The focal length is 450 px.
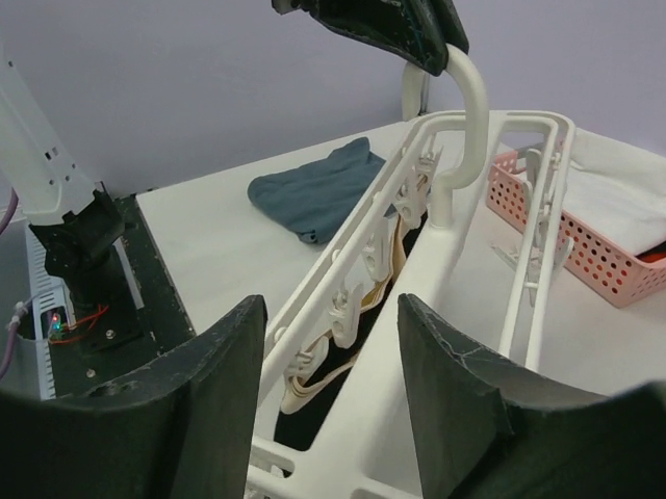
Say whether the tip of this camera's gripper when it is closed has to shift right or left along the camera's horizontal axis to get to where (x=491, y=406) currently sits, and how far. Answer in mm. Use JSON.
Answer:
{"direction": "right", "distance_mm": 22}

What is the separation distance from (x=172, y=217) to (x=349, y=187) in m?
0.29

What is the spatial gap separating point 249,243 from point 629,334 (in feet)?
1.71

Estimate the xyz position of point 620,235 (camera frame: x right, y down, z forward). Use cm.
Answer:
(37.9, -1.9, 58.6)

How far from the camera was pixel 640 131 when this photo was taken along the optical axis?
687 millimetres

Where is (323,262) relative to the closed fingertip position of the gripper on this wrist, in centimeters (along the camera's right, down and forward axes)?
(-0.5, -0.9, 12.2)

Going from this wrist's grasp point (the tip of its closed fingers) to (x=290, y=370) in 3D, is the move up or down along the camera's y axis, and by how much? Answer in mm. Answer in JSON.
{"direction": "down", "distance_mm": 52}

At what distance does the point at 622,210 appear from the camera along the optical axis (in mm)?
622

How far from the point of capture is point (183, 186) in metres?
0.81

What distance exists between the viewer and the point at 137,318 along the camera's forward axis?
56.7 cm

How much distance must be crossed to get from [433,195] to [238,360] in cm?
19.0

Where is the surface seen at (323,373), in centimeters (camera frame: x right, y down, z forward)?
(-0.6, 7.8, 28.3)

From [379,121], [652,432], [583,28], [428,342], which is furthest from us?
[379,121]

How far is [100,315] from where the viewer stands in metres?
0.56

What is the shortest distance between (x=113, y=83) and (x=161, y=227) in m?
0.26

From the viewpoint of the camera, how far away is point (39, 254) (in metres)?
0.67

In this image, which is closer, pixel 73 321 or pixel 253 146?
pixel 73 321

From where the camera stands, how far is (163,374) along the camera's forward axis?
8.3 cm

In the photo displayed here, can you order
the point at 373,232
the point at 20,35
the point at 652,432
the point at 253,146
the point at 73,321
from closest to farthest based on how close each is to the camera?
the point at 652,432, the point at 373,232, the point at 73,321, the point at 20,35, the point at 253,146

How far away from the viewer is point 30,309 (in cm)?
58.6

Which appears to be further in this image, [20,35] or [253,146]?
[253,146]

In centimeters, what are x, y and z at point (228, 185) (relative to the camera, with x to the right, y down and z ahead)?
(-18.8, -11.5, 81.0)

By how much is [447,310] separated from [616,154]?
0.39 metres

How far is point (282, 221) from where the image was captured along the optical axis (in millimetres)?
709

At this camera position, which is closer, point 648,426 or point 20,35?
point 648,426

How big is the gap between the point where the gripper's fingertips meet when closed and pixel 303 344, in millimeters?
129
